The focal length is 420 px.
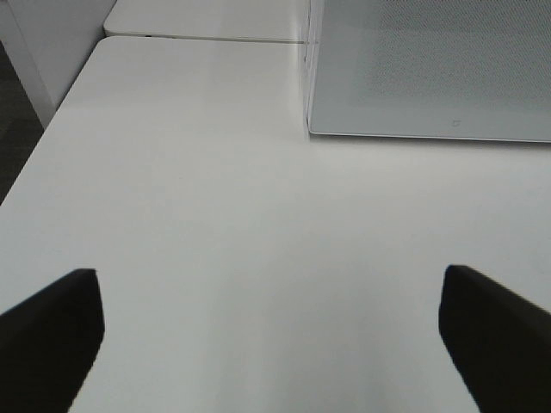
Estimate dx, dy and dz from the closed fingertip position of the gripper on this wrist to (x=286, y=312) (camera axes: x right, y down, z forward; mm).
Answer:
(11, 81, 262)

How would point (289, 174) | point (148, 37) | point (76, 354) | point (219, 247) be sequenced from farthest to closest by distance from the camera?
point (148, 37) > point (289, 174) > point (219, 247) > point (76, 354)

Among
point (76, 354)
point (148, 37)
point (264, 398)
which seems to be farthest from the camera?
point (148, 37)

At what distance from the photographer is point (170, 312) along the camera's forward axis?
14.98 inches

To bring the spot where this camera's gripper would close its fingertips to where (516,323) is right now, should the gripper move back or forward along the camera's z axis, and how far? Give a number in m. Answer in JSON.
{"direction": "back", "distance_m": 0.032}

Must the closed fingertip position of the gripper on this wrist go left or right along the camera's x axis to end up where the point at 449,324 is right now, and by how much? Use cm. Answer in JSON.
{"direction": "right", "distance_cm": 4.8}

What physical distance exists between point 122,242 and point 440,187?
0.353 metres

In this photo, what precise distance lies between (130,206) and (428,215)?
12.73 inches

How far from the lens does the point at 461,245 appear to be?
43.6 cm

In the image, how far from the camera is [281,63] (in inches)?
26.27

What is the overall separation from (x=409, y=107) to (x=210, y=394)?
0.365 meters

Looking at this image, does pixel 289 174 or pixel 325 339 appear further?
pixel 289 174

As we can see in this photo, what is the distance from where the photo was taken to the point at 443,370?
351 mm

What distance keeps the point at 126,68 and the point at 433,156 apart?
1.514 ft

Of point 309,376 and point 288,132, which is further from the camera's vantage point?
point 288,132

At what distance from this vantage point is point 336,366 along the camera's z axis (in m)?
0.351

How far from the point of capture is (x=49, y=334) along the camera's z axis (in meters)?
0.094

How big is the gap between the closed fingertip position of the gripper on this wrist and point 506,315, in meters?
0.058

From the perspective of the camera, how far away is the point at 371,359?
356 mm

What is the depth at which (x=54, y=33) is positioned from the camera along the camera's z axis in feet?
1.889

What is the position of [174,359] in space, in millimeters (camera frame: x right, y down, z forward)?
(-82, 141, 353)

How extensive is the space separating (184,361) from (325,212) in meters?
0.206

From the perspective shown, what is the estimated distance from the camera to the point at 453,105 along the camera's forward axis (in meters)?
0.491

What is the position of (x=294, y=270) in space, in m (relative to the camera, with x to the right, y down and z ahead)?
(0.020, 0.080, 0.412)

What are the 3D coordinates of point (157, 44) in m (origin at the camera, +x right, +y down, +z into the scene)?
(-0.191, -0.235, 0.700)

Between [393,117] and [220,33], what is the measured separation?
1.212 feet

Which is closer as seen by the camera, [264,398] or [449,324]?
[449,324]
